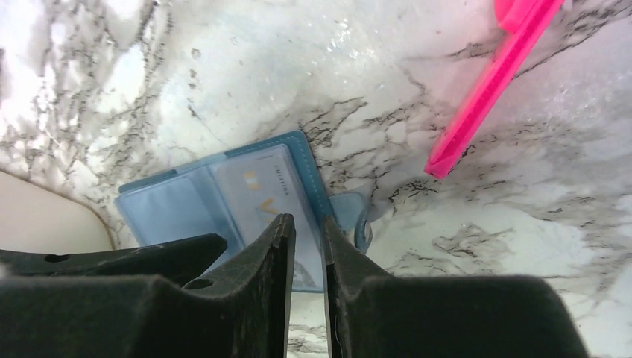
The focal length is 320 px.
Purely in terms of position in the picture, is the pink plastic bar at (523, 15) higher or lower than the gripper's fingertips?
higher
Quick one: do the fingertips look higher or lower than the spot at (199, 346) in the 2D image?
higher
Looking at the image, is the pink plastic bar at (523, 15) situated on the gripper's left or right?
right
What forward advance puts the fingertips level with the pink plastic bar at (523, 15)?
approximately 1.6 centimeters
